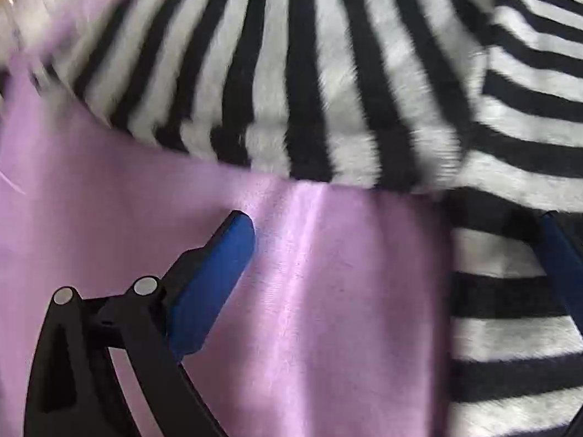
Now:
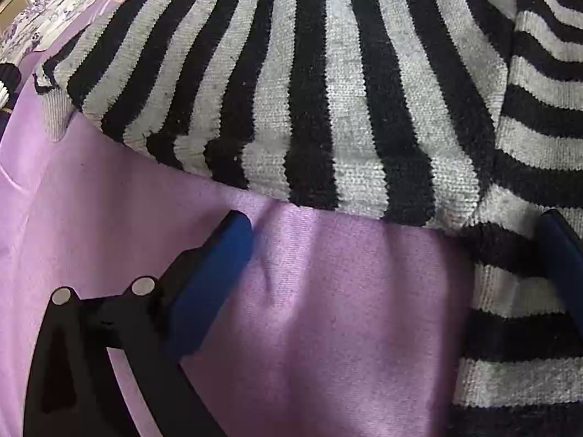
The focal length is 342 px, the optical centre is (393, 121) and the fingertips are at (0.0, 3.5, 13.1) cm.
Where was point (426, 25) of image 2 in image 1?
[411, 16]
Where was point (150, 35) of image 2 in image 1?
[149, 31]
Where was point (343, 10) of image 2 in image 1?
[333, 3]
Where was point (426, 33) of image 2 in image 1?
[410, 23]
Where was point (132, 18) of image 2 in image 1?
[130, 15]
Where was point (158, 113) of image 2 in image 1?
[162, 104]
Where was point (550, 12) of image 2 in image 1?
[525, 6]
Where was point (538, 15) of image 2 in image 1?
[513, 9]
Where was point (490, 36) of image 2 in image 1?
[471, 27]
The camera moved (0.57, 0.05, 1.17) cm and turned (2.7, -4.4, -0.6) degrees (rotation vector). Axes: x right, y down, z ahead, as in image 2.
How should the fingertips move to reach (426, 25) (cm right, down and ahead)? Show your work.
Match in image 1: (411, 16)
Lens distortion: too large to triangulate
Depth by eye: about 14.9 cm
Right of the camera = (x - centre x) * depth / focal length = (426 - 393) * 14.9 / 342 = 1.4 cm
Down from the camera = (y - centre y) * depth / focal length = (25 - 121) * 14.9 / 342 = -4.2 cm
Offset = (right, down, depth) - fingertips = (1.4, -4.2, 14.9) - (0.0, 3.5, 13.1) = (1.4, -7.7, 1.8) cm
If I closed now, would that point be between the fingertips? no
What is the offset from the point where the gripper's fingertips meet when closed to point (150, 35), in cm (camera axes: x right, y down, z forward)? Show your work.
Match in image 1: (149, 31)
Lens distortion: too large to triangulate
Depth by eye: about 14.1 cm
Right of the camera: about -12.7 cm
Down from the camera: about -4.5 cm
Offset = (right, down, depth) - fingertips = (-12.7, -4.5, 14.1) - (0.0, 3.5, 13.1) = (-12.7, -8.0, 1.0) cm
If I closed now, would that point be between the fingertips? no
